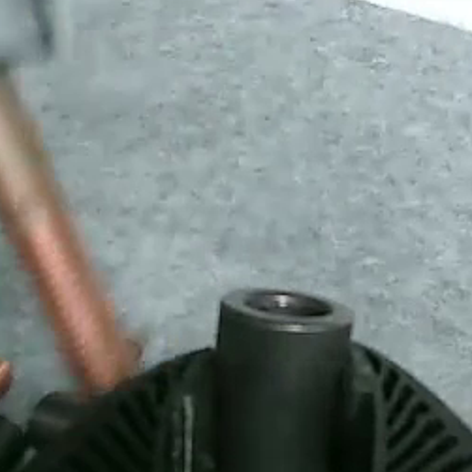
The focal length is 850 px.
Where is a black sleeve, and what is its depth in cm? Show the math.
Pixel: (281, 422)
Edge pixels: (216, 427), (341, 440)
Span in the image = sqrt((341 - 216)**2 + (440 - 427)**2) = 126 px
Real span ~ 1.8 cm
Distance from the camera = focal length * real span / span in the image = 850 * 1.8 / 126 = 12.1 cm
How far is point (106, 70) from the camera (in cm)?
40.0
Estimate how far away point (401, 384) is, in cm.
11.5
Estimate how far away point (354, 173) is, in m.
0.349
